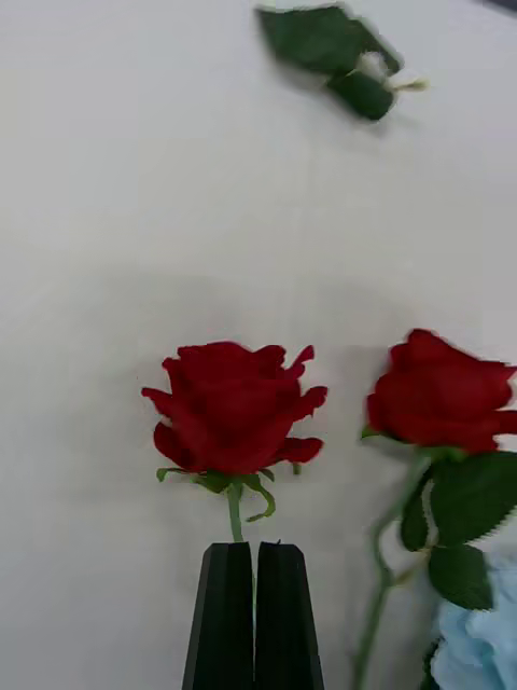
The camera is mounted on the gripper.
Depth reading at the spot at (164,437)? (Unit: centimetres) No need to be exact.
22 cm
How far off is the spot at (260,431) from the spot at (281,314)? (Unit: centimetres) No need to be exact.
9 cm
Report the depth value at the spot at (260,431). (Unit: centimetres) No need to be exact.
20 cm
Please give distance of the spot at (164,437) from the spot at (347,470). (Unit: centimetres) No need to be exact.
12 cm
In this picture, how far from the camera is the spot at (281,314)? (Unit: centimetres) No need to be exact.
26 cm
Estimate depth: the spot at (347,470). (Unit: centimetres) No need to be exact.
27 cm
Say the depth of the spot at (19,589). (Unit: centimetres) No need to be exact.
22 cm
